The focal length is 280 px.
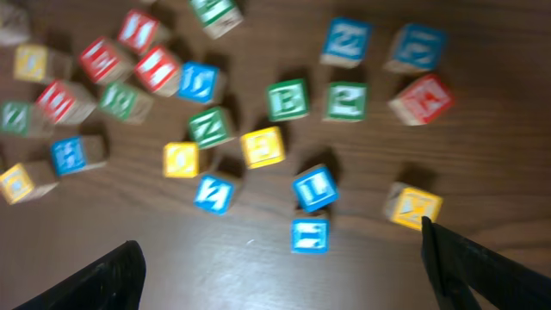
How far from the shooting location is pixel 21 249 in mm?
313

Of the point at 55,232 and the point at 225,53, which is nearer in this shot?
the point at 225,53

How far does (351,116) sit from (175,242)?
0.21 metres

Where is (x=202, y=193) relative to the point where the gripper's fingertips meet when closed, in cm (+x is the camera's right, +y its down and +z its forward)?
(-6.2, 0.0, 15.5)

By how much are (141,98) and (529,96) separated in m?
0.35

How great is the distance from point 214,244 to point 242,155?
9.6 centimetres

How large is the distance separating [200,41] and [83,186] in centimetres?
19.7

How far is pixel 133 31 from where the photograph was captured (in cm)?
24.7

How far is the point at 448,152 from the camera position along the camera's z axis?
0.821 feet

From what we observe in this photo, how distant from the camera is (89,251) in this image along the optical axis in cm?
30.2

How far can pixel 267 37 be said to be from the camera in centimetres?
26.3

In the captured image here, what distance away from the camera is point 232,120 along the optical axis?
272mm

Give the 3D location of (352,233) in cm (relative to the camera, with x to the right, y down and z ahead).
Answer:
(7.6, 7.6, 26.5)

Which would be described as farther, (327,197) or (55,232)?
(55,232)

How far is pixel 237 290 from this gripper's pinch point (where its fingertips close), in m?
0.22

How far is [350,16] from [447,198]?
7.38 inches

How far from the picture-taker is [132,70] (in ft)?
0.91

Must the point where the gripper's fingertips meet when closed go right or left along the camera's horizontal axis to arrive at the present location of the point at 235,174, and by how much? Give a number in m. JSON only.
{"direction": "left", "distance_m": 0.036}

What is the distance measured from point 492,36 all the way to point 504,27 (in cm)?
1.1

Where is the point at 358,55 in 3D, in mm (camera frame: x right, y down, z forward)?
(70, -79, 225)

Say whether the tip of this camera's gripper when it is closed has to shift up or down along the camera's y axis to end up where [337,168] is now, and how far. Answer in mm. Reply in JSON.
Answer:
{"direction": "up", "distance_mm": 21}

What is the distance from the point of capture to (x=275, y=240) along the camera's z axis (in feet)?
0.90

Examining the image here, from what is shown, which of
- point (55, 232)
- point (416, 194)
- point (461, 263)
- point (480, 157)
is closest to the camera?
point (461, 263)

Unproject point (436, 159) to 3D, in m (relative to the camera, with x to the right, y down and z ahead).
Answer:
(0.148, 0.005, 0.252)

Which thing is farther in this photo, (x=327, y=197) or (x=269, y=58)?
(x=269, y=58)

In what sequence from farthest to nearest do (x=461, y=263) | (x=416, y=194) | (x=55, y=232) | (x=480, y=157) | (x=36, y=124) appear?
1. (x=55, y=232)
2. (x=36, y=124)
3. (x=480, y=157)
4. (x=416, y=194)
5. (x=461, y=263)

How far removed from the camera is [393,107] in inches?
9.97
